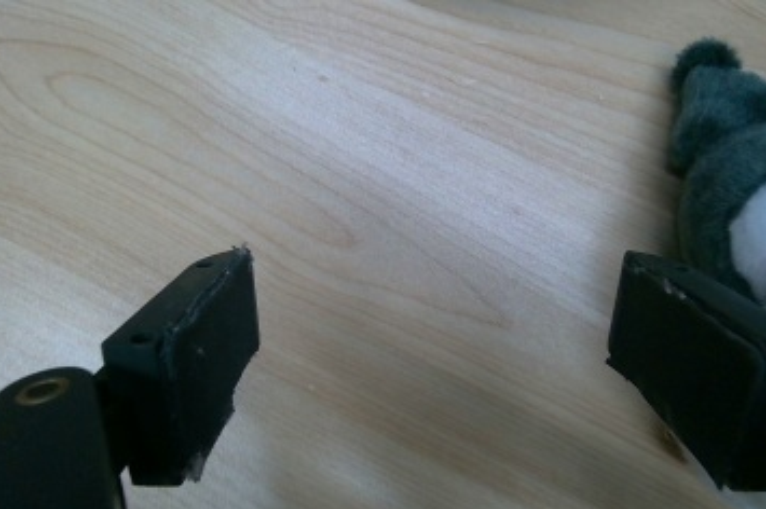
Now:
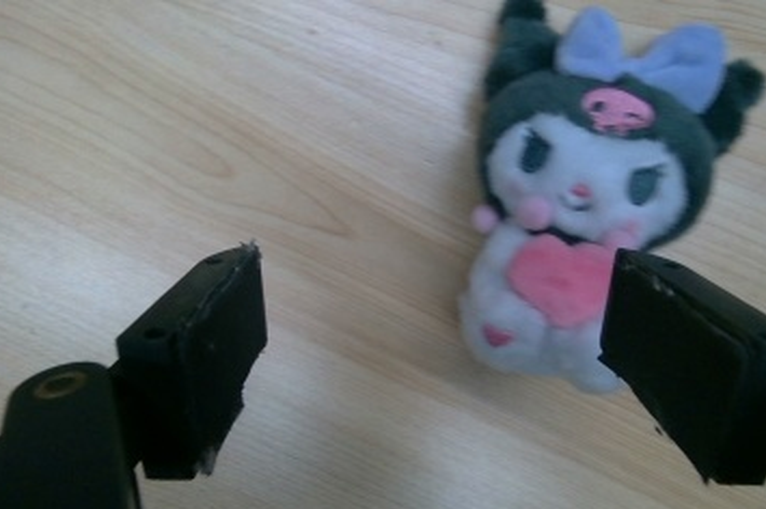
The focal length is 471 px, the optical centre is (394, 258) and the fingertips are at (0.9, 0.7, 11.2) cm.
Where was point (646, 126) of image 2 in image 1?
out of view
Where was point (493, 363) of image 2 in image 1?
out of view
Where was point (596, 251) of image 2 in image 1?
out of view
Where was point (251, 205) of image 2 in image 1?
[379, 284]
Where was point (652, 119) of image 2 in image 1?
out of view
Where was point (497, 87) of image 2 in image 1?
[706, 142]
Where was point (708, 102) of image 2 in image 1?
out of view
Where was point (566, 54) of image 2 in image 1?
out of view
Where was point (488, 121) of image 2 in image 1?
[723, 179]
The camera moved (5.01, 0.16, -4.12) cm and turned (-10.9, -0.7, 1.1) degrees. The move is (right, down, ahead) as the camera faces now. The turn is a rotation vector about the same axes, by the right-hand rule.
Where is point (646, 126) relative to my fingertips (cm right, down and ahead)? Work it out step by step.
In image 1: out of view, so can't triangulate
Depth ≈ 13.4 cm
Right of the camera = (x - centre x) * depth / focal length = (646 - 394) * 13.4 / 471 = 7.2 cm
Down from the camera = (y - centre y) * depth / focal length = (126 - 258) * 13.4 / 471 = -3.8 cm
From the fingertips = (right, down, depth) - fingertips = (7.2, -3.8, 13.4) - (0.9, 0.7, 11.2) = (6.3, -4.5, 2.2) cm
Between the fingers? no
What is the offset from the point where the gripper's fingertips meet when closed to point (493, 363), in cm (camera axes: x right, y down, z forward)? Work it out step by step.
In image 1: out of view, so can't triangulate
Depth ≈ 13.3 cm
Right of the camera = (x - centre x) * depth / focal length = (493 - 394) * 13.3 / 471 = 2.8 cm
Down from the camera = (y - centre y) * depth / focal length = (363 - 258) * 13.3 / 471 = 3.0 cm
From the fingertips = (right, down, depth) - fingertips = (2.8, 3.0, 13.3) - (0.9, 0.7, 11.2) = (1.9, 2.3, 2.1) cm
Between the fingers? no
